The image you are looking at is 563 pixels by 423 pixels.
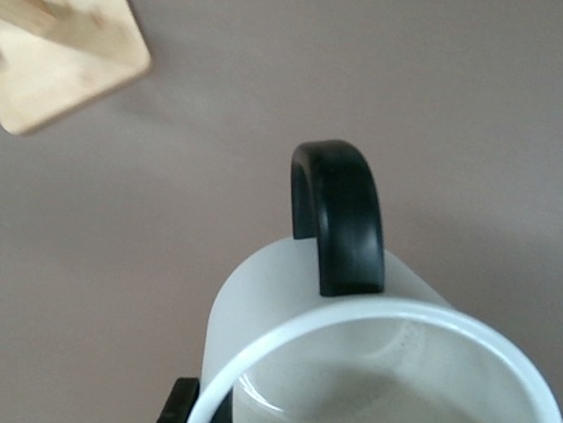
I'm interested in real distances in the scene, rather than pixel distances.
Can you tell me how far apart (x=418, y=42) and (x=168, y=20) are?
0.723 ft

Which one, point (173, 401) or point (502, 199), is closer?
point (173, 401)

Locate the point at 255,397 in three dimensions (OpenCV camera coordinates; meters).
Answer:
(-0.011, 0.075, 0.200)

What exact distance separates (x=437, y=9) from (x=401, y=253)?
210 mm

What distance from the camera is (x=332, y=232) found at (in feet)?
0.40

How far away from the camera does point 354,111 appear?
1.500 feet

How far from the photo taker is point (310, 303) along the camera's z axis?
0.393ft

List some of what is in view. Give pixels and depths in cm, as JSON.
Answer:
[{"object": "black handle", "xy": [338, 216], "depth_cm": 12.1}]

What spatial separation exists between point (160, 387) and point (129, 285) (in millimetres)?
108

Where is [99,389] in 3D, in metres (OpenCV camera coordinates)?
(-0.186, 0.182, 0.492)

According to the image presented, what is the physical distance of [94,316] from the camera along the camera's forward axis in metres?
0.48

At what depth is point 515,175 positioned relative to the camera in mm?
457

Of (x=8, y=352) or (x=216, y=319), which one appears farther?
(x=8, y=352)

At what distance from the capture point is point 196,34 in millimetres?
456

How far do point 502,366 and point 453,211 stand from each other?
1.151ft

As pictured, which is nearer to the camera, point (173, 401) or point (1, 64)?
point (173, 401)

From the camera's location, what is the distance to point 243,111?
1.512ft

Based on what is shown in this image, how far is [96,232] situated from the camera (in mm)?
477
